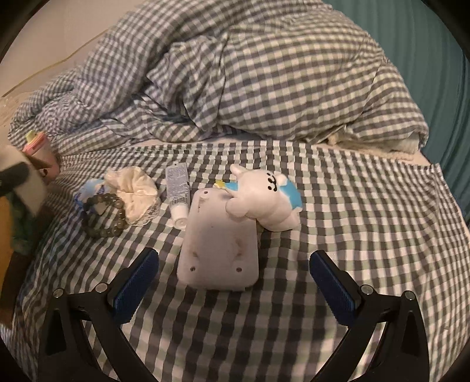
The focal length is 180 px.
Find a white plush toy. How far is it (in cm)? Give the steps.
Position in the image: (266, 197)
Edge pixels: (255, 218), (263, 170)
Apparent span = sqrt((263 - 255)^2 + (218 - 170)^2) = 49 px
Physical span: about 4.0 cm
Distance from the camera = focal length * physical span / apparent span = 180 * 4.0 / 49 = 14.7 cm
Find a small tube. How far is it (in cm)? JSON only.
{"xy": [176, 177], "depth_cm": 23.3}
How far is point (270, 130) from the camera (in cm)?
23.7
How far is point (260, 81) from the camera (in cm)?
19.7
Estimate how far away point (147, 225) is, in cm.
18.5
